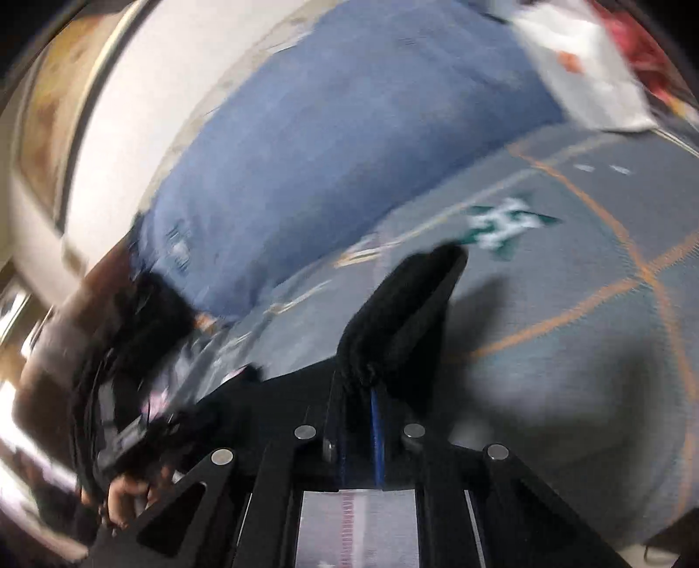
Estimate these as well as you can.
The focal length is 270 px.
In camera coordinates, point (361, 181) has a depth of 423 millimeters.
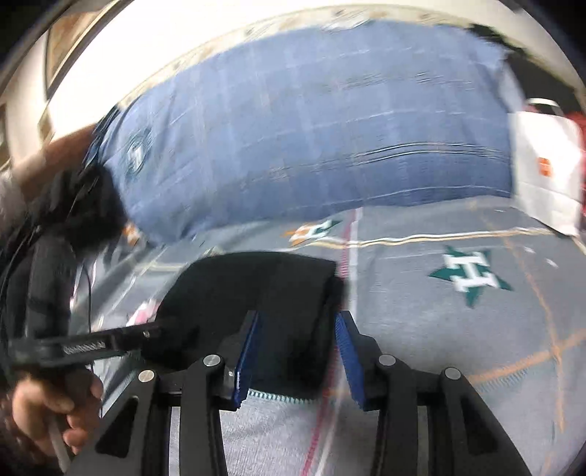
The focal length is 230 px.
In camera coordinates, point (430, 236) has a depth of 267 millimeters.
